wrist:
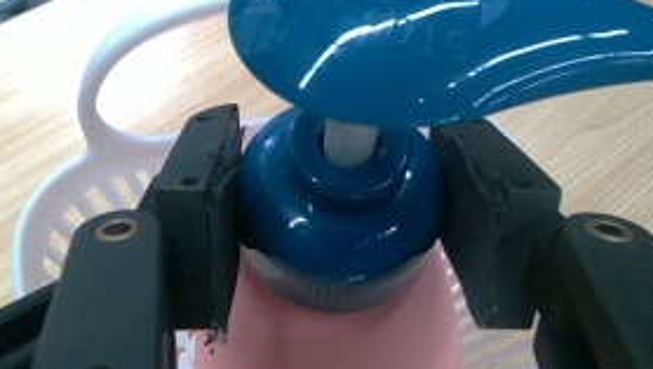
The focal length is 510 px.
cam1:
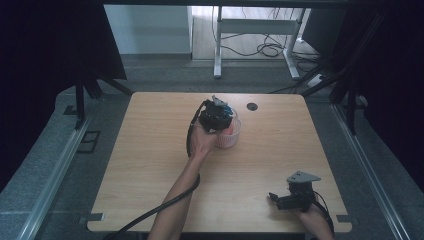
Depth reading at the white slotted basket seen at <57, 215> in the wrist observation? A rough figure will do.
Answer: 5 inches
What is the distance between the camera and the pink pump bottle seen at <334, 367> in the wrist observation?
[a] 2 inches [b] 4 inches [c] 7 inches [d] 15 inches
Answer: [b] 4 inches
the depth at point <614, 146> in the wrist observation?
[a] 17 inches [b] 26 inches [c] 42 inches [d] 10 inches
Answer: [d] 10 inches
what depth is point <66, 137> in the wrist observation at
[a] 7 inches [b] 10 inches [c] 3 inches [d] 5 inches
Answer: [b] 10 inches
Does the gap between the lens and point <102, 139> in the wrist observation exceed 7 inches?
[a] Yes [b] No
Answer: [b] No
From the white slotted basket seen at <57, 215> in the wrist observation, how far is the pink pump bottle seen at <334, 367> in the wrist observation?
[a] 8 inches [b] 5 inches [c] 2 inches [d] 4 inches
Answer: [d] 4 inches
